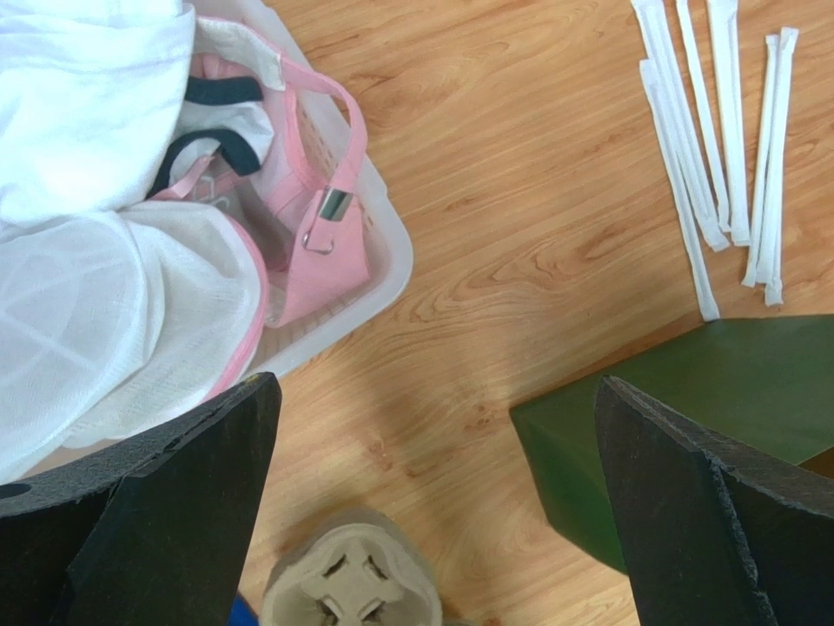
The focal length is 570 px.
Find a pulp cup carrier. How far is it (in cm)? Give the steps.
Pixel: (352, 581)
Endpoints: (276, 566), (426, 566)
Size in the image = 426 - 276 = 150 px
Real size ≈ 9.8 cm
Distance = focal length × real size / size in the image = 570 × 9.8 / 150 = 37.2 cm
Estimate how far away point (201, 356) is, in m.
0.33
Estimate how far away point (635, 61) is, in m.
0.51
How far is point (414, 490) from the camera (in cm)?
45.9
